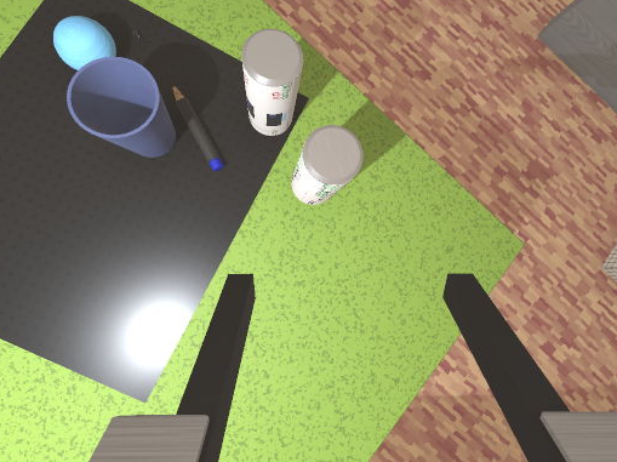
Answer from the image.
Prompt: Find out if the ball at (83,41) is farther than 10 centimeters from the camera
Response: Yes.

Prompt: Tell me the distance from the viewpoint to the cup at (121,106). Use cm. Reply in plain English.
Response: The cup at (121,106) is at a depth of 35.3 centimeters.

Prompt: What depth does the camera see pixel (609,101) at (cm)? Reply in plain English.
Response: The range from the camera to pixel (609,101) is 123.9 centimeters.

